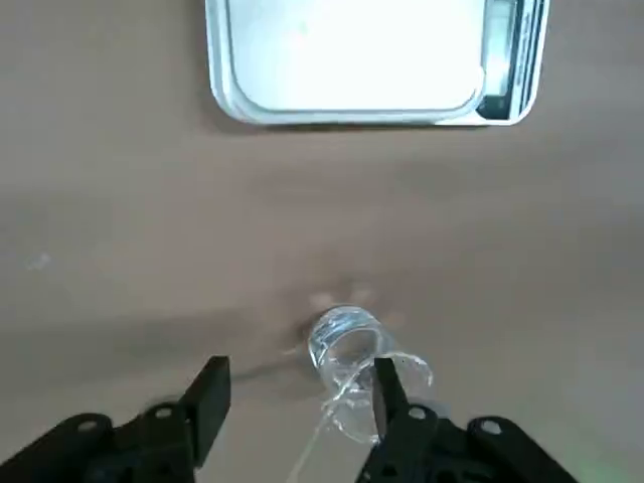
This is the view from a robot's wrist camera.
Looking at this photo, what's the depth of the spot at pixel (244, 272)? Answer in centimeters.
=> 25 cm
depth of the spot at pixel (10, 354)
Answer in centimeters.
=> 22 cm
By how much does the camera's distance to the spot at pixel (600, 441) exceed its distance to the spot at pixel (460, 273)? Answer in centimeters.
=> 10 cm
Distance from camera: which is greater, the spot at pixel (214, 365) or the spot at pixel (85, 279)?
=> the spot at pixel (85, 279)
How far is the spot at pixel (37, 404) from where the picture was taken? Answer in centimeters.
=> 23 cm
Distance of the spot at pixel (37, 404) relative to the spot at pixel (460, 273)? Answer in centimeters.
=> 29 cm
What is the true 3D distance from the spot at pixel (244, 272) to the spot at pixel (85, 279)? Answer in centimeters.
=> 9 cm
